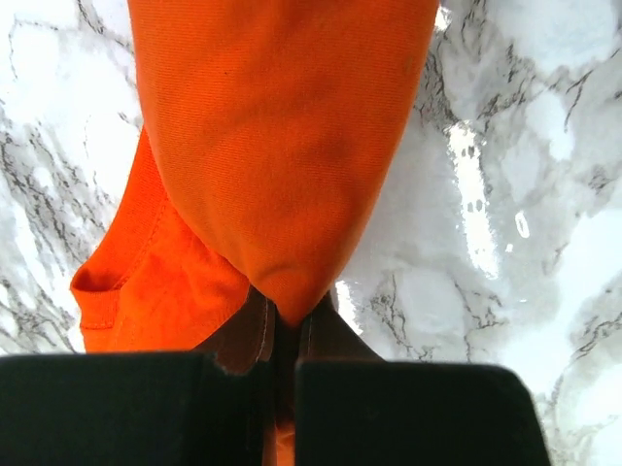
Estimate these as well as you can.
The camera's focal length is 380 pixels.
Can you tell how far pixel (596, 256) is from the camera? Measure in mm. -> 159mm
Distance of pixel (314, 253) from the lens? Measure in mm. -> 99mm
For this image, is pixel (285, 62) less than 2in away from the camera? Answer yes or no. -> no
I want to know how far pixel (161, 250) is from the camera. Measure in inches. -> 6.1in
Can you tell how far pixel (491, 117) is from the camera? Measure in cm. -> 14.5cm
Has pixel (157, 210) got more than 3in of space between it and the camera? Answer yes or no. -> yes
